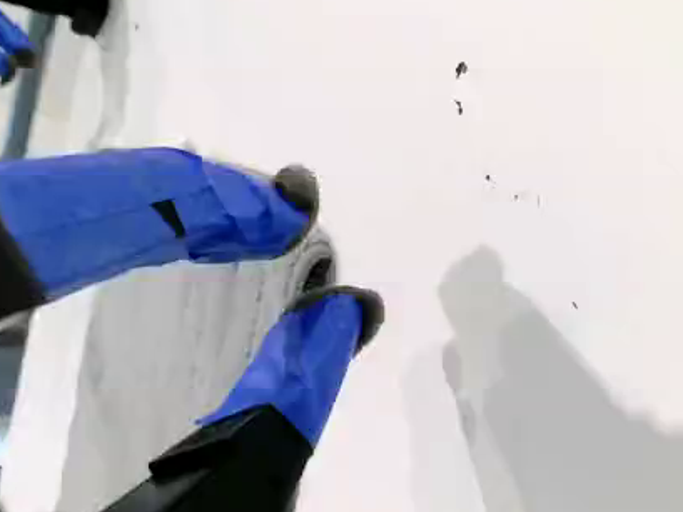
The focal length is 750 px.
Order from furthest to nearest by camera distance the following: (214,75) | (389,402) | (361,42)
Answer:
(214,75) > (361,42) > (389,402)

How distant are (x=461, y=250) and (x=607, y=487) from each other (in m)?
0.056

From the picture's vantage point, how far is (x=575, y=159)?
12.7 cm

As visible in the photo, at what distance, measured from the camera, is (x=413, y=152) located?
6.85 inches

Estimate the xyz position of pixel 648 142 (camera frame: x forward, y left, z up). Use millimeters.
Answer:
(113, -48, 18)

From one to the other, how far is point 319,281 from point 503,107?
8.2 cm

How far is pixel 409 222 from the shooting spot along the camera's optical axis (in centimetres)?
17.2

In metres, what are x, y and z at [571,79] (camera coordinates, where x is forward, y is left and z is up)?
(0.130, -0.041, 0.031)

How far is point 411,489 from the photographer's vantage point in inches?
6.35

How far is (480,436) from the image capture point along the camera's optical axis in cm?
14.3

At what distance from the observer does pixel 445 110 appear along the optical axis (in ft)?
0.539

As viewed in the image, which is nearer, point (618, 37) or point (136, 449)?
point (618, 37)

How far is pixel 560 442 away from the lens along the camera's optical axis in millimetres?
125

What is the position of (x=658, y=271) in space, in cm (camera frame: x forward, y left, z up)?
(11.0, -4.7, -0.2)

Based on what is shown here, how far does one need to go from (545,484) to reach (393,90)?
0.102 metres

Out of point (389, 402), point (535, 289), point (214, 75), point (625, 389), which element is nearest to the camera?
point (625, 389)

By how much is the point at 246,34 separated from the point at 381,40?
0.112 meters

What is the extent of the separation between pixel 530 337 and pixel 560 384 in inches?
0.42

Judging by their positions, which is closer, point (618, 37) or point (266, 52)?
point (618, 37)

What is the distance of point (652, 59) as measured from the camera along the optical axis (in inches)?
4.49

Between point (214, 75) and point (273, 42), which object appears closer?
point (273, 42)

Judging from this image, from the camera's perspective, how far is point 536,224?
0.441ft

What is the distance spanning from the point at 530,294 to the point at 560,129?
0.099ft
